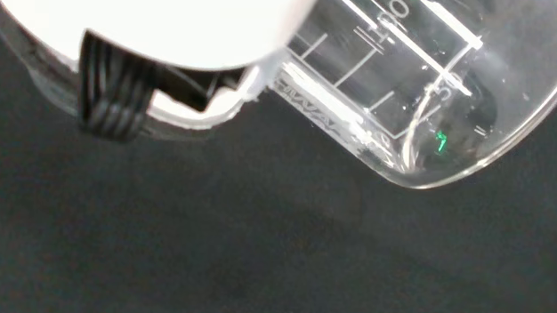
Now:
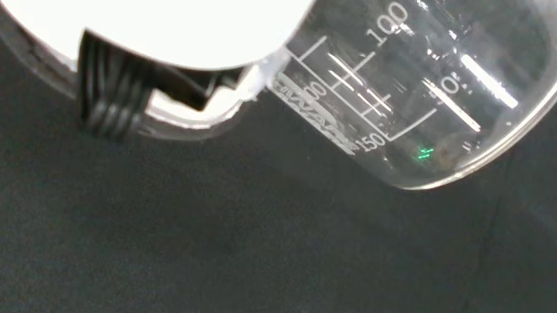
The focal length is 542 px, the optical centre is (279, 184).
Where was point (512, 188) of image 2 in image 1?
out of view
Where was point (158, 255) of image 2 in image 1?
[160, 304]
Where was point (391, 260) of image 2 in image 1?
[443, 299]
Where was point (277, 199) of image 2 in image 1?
[294, 234]
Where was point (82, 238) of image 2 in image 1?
[73, 289]
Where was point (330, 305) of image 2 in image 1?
out of view
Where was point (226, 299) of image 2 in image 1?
out of view
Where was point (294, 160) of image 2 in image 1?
[311, 190]
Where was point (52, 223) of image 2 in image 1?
[40, 274]
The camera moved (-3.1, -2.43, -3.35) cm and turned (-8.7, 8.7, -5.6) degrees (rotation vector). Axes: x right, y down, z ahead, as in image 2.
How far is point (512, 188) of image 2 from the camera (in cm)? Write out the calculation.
Same point in image 1: out of view, so can't triangulate
Depth ≈ 36.6 cm
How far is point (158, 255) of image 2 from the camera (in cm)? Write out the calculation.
Same point in image 1: (160, 304)
Lens distortion: small
Without the rotation = (160, 304) rotated by (8.7, -8.7, 5.6) degrees = (66, 207)
Disparity in x = 66 − 158 = -92 px
Pixels from centre = 66 − 279 = -213 px
Depth = (focal length × move right − pixels from centre × move ahead) / disparity = (542 × (-3.1) − (-213) × (-3.35)) / (-92) = (-1680.2 − 713.55) / (-92) = -2393.75 / (-92) = 26.0 cm
